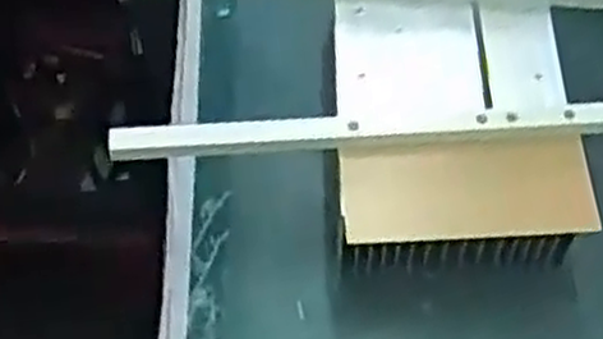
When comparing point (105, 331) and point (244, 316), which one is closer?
point (244, 316)

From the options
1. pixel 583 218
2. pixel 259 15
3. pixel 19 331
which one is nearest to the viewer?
pixel 583 218

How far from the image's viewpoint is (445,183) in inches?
19.69

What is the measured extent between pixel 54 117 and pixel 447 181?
0.741 metres

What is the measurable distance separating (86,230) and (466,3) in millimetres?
660

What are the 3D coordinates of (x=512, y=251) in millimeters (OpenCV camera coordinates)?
(114, 44, 541)

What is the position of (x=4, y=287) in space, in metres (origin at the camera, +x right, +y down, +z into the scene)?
(-0.339, 0.135, 1.192)

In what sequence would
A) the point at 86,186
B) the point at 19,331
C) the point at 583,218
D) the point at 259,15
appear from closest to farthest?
1. the point at 583,218
2. the point at 259,15
3. the point at 86,186
4. the point at 19,331

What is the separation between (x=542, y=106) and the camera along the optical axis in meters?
0.521

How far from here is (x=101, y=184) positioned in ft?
3.600

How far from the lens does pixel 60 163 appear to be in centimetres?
112.9

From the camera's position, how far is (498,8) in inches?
22.37

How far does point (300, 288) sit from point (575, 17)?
0.796 feet

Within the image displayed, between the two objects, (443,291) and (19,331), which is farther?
(19,331)

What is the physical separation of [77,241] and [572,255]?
2.332ft

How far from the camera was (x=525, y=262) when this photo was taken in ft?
1.770

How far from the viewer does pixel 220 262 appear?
537mm

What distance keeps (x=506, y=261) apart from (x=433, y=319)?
0.052 m

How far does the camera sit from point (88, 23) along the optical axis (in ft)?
3.781

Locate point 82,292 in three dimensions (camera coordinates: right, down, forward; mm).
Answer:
(-246, 139, 1164)

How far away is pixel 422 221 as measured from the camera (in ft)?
1.602

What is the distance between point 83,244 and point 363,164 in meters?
0.682
